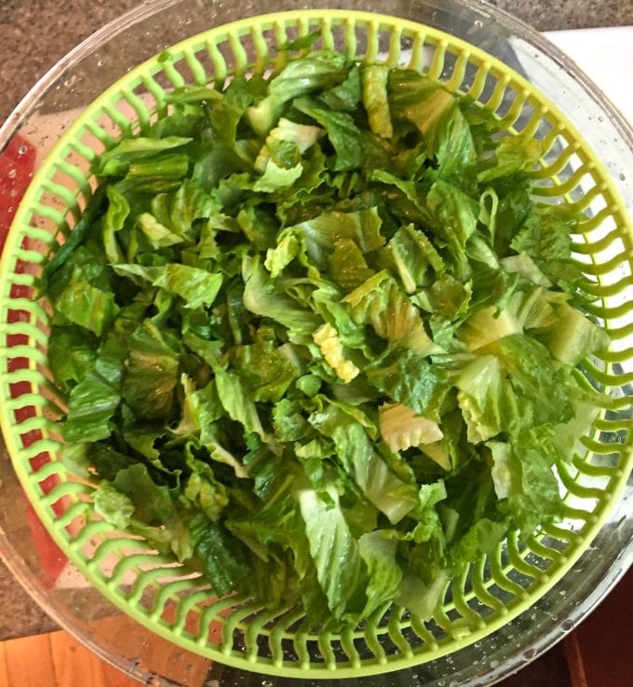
**Question:** What's the camera depth reading for the chopped romaine lettuce?
**Answer:** about 40.7 cm

**Question:** What's the camera depth reading for the surface at (445,541)?
**Answer:** about 42.0 cm

**Question:** What's the camera depth reading for the surface at (460,214)?
**Answer:** about 41.0 cm

**Question:** What's the camera depth reading for the surface at (432,388)?
**Answer:** about 40.8 cm

